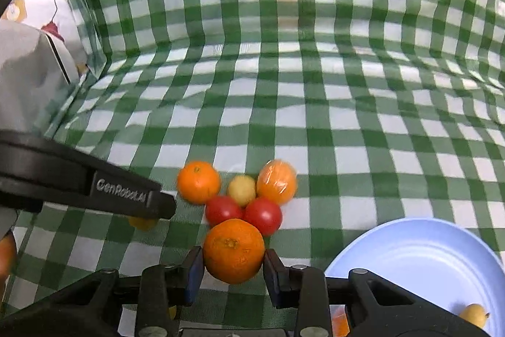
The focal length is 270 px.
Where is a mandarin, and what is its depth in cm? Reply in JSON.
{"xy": [233, 250], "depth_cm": 13.0}
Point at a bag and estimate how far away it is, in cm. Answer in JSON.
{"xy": [17, 54], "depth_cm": 25.8}
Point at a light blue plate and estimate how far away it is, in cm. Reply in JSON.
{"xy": [418, 260], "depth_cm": 17.9}
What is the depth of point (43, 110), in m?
0.326
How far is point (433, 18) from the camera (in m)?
0.305
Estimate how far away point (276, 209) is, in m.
0.214
